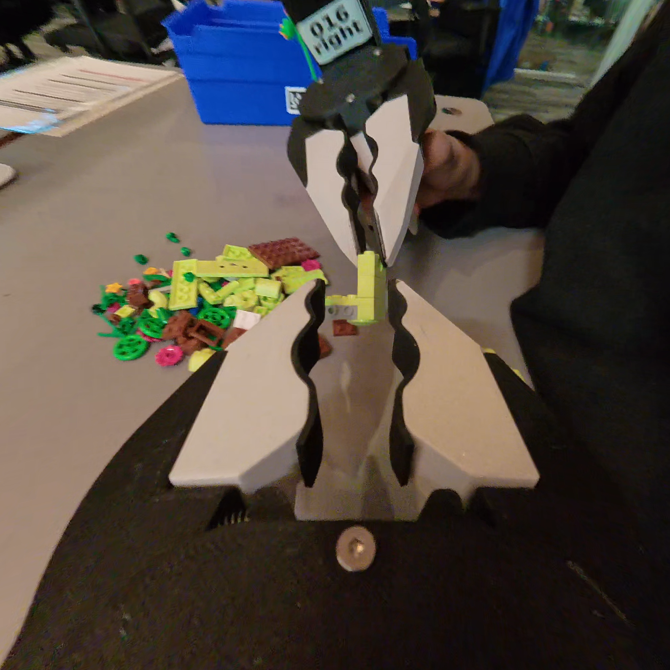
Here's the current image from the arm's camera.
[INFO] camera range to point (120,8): 208.5 centimetres.
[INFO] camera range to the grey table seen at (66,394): 20.7 centimetres.
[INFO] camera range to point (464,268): 27.9 centimetres.
